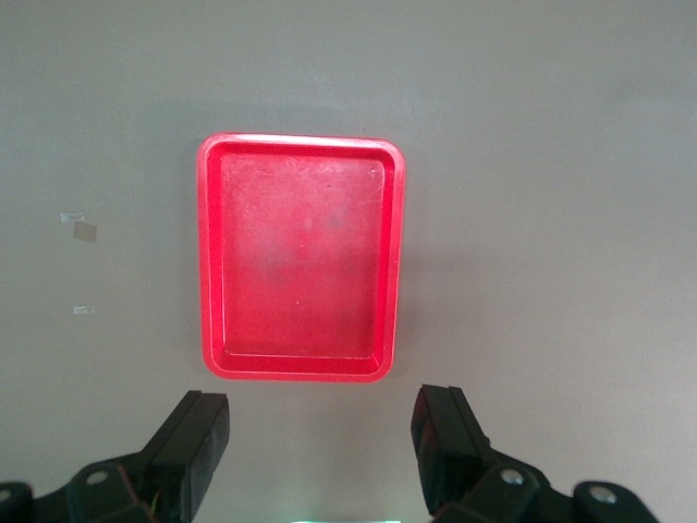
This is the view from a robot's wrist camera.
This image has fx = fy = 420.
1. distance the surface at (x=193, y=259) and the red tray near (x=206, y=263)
3.7 centimetres
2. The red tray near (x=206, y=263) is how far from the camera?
55.7 centimetres
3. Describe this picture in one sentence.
An empty red tray with rounded corners sits on a plain grey surface, with two black gripper fingers at the bottom of the view.
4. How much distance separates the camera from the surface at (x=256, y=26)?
52.5 centimetres
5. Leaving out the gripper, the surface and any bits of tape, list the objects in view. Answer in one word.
Tray
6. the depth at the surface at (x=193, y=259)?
58.2 centimetres
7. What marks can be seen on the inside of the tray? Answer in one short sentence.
It has faint scuffs and scratches.
